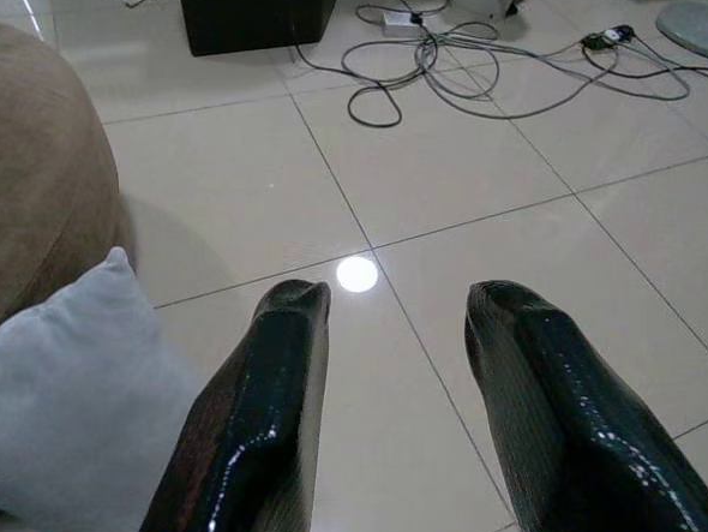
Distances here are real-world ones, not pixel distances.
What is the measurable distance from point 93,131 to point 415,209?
634 mm

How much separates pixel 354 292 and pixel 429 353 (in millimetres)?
180

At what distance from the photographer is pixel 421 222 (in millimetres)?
1049

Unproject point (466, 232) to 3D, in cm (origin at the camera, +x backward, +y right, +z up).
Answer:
(-104.4, 24.0, 7.2)

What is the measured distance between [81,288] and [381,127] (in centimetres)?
87.5

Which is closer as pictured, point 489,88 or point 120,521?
point 120,521

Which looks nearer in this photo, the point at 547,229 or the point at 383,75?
the point at 547,229

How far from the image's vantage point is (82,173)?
643 millimetres

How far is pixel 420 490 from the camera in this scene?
754 mm

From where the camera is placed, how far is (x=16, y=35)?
73.3 centimetres

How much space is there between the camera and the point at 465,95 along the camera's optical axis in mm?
1326

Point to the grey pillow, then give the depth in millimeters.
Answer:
[72, 381], 478 millimeters

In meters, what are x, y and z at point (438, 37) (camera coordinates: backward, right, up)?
(-1.481, 0.259, 0.700)

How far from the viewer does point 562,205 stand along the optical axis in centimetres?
111.5

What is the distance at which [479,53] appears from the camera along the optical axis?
4.763 feet

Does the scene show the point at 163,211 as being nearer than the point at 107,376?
No

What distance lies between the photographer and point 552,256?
102.7 cm

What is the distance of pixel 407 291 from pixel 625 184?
64.9cm
